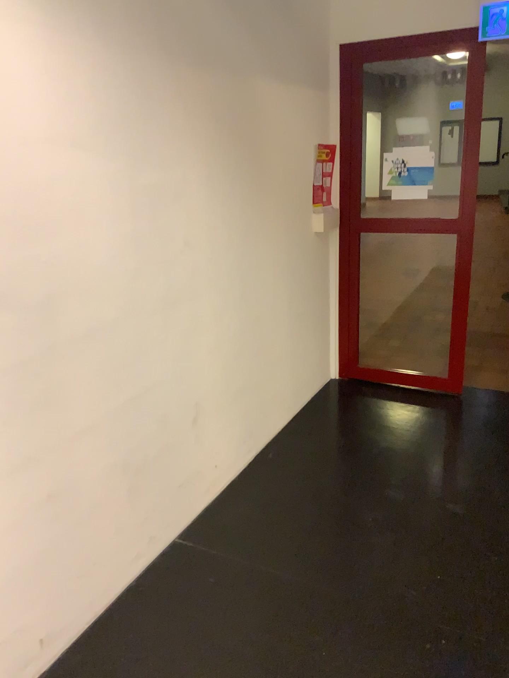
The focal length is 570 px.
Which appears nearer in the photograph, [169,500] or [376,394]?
[169,500]

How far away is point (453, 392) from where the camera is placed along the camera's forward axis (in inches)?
140

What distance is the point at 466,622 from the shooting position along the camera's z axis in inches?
74.1

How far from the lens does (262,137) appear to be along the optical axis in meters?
2.72

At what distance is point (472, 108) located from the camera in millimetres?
3125

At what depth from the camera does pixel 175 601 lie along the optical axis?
2.01 metres

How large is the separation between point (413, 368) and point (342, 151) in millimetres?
1640

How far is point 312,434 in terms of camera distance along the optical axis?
3.17 m

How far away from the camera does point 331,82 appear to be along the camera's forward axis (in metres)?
3.33

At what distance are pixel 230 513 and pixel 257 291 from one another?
1.07m

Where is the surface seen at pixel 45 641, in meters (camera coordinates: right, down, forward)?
(-0.65, 0.97, 1.77)

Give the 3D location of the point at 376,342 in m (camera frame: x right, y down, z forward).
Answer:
(1.00, 0.08, 4.57)

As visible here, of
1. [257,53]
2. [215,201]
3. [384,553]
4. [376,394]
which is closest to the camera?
[384,553]

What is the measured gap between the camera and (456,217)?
3.33 metres

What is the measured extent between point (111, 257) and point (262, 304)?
1.16 meters

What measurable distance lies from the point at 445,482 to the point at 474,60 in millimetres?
2217

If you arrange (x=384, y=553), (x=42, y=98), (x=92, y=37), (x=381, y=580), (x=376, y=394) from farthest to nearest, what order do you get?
(x=376, y=394) → (x=384, y=553) → (x=381, y=580) → (x=92, y=37) → (x=42, y=98)

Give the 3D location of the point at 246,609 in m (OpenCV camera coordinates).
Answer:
(-0.02, 0.96, 1.96)

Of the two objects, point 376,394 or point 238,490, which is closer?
point 238,490

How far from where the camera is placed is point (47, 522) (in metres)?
1.73

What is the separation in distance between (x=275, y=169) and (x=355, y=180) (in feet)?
2.84

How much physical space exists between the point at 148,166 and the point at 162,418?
37.5 inches

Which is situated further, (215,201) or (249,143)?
(249,143)
